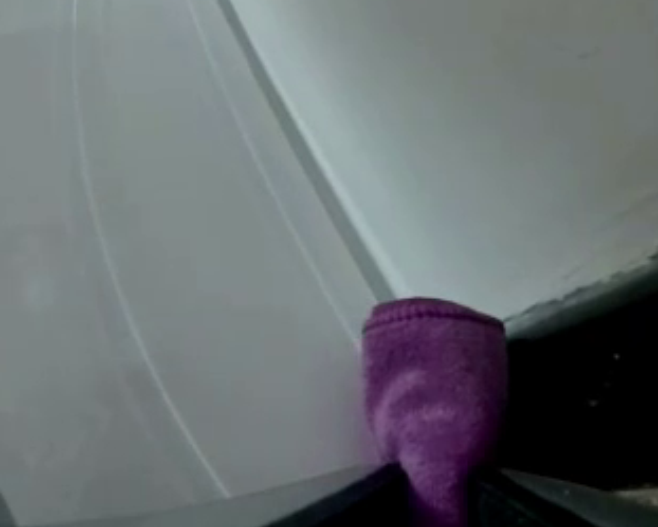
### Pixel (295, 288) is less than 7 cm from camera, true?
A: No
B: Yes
A

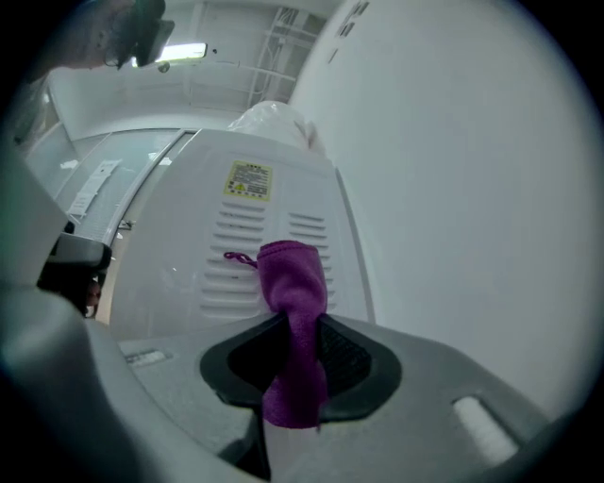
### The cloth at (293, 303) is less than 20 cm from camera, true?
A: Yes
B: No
A

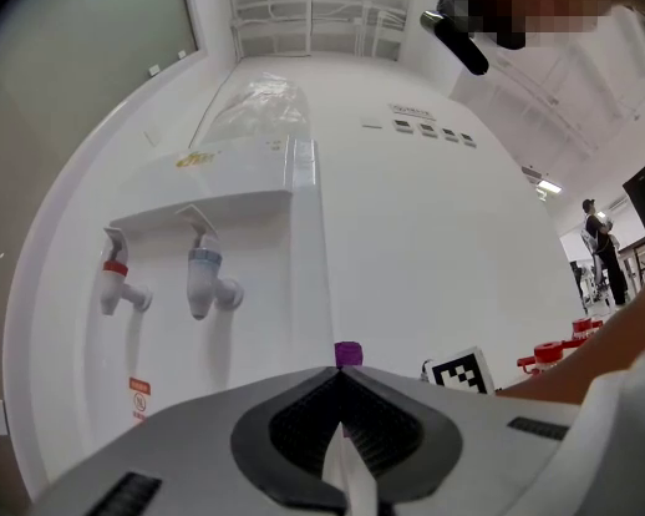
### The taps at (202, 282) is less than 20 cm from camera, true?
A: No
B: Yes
B

